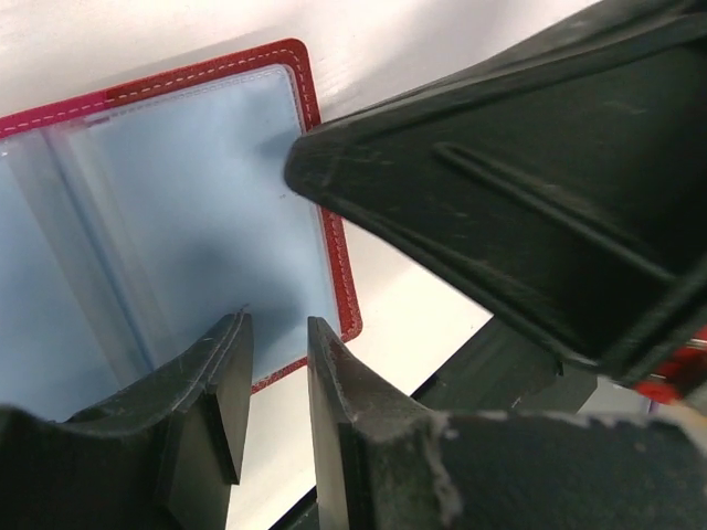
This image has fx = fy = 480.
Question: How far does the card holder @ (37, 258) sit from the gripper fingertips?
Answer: 6.9 cm

